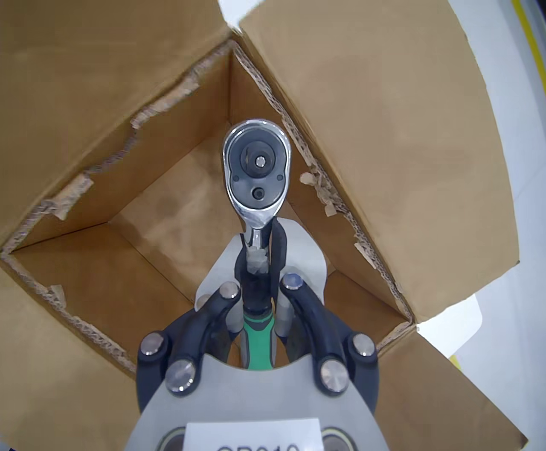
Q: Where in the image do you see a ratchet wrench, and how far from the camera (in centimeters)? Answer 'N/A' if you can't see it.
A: (257, 171), 9.2 cm
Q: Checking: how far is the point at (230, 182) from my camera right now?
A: about 9.4 cm
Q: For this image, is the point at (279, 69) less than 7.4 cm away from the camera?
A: no
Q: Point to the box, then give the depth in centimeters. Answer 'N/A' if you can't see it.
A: (362, 128), 15.2 cm
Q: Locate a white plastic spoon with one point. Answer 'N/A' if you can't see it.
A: N/A
